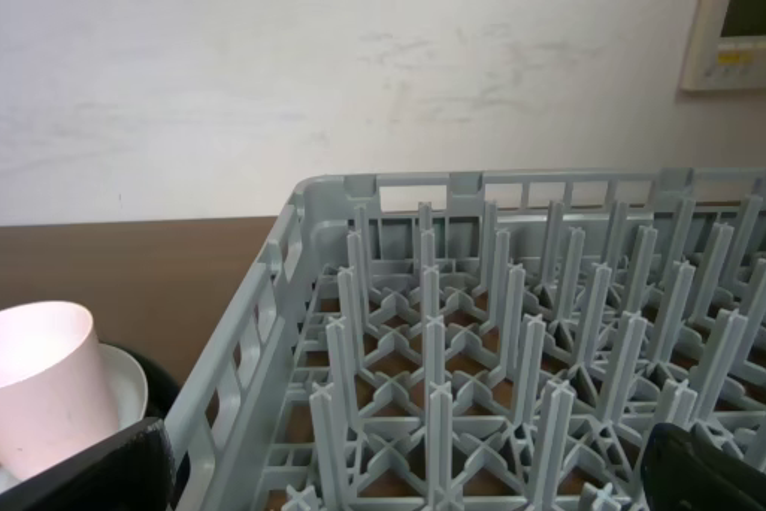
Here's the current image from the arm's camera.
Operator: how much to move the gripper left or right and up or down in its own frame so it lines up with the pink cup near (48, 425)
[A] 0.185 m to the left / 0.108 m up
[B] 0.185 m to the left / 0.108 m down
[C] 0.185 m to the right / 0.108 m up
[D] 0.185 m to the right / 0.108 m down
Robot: [B]
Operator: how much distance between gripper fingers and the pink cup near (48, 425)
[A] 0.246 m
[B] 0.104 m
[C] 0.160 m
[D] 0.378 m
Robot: [A]
